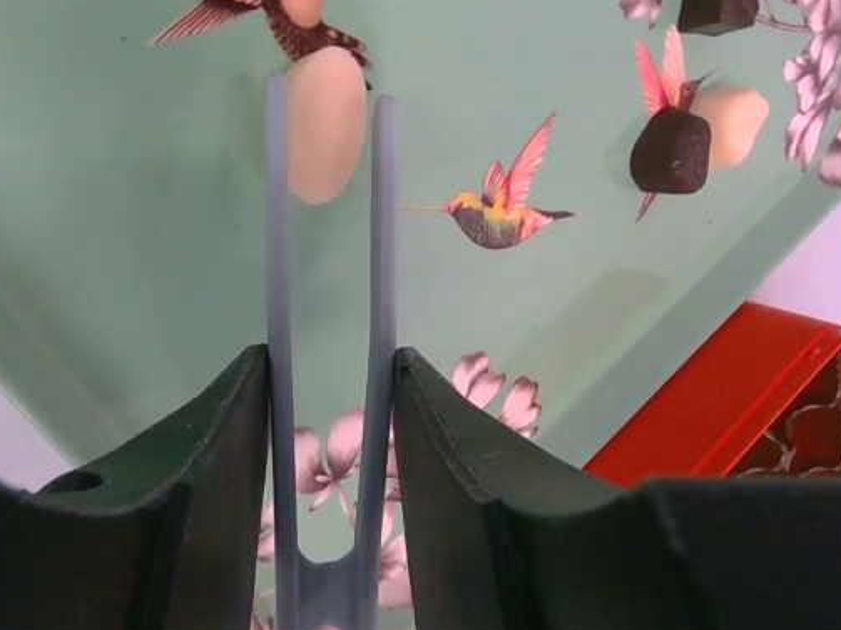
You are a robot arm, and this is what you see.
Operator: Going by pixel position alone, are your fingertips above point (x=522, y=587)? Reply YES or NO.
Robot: YES
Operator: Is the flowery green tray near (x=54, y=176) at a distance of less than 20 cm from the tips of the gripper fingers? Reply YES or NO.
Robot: YES
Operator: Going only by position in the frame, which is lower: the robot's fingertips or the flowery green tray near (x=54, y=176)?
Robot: the robot's fingertips
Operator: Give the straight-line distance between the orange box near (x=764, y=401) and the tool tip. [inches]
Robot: 7.6 in
